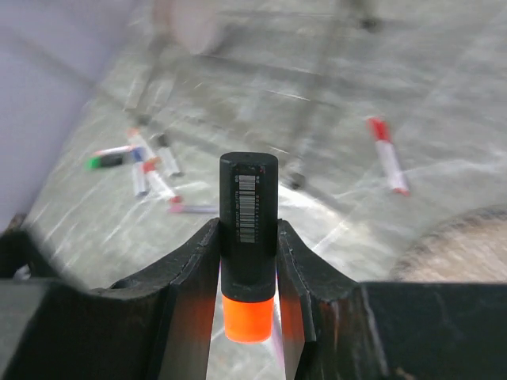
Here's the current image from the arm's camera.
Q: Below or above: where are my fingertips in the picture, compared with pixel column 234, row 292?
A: The fingertips appear above pixel column 234, row 292 in the picture.
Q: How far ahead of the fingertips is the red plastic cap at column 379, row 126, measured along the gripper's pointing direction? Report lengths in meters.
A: 0.249 m along the approach axis.
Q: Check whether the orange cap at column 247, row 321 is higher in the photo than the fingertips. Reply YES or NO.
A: NO.
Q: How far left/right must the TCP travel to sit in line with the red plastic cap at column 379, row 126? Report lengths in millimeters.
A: My estimate is 163 mm to the right.
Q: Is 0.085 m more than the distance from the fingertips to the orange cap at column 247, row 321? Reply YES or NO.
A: YES
